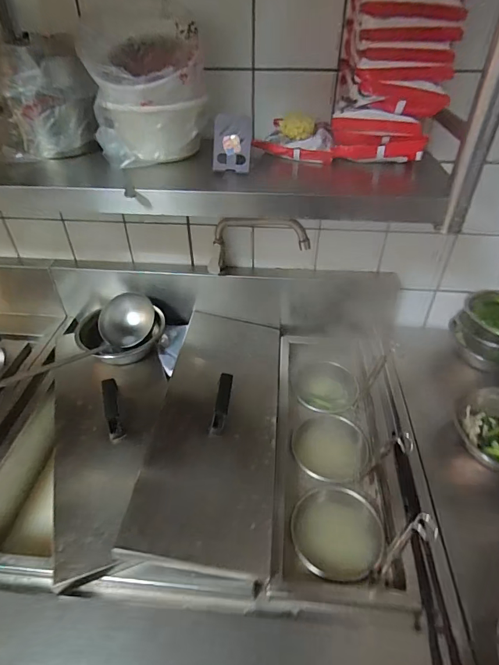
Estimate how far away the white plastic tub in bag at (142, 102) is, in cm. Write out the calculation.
Endpoints: (139, 17), (139, 165)
True span: about 24.3 cm
Span in pixels = 165 - 17 = 148 px
Focal length: about 400 px
Distance from the camera = focal length * true span / span in pixels = 400 * 24.3 / 148 = 65.7 cm
